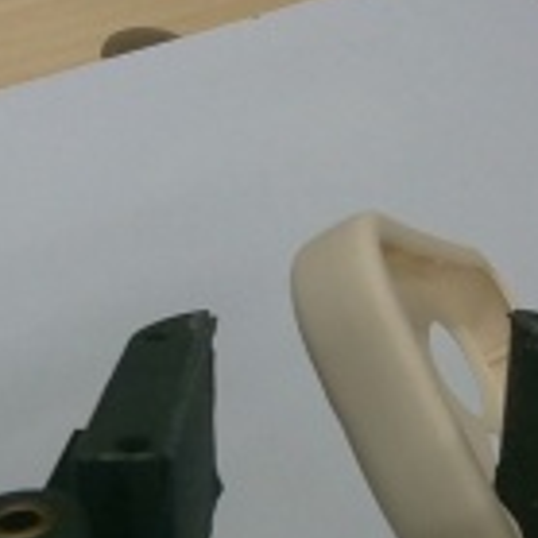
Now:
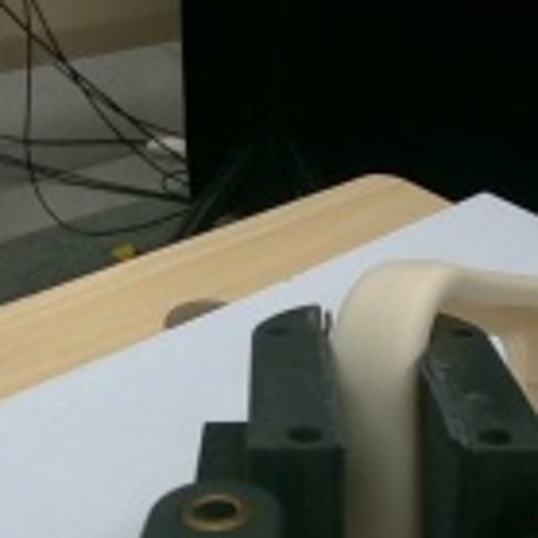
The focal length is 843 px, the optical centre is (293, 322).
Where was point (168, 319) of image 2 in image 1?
[105, 46]
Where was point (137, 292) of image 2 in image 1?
[76, 6]
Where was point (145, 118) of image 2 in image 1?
out of view
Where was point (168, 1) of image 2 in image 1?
out of view
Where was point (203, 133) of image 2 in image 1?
out of view
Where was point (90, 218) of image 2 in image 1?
out of view
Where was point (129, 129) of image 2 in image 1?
out of view
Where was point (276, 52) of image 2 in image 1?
out of view
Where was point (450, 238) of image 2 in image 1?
out of view
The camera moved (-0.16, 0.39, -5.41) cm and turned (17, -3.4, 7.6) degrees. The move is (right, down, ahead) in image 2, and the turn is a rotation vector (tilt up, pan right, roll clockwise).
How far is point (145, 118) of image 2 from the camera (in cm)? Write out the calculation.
Match in image 1: out of view, so can't triangulate
Depth: about 214.6 cm
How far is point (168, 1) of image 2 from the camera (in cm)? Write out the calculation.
Match in image 1: out of view, so can't triangulate
Depth: about 179.8 cm
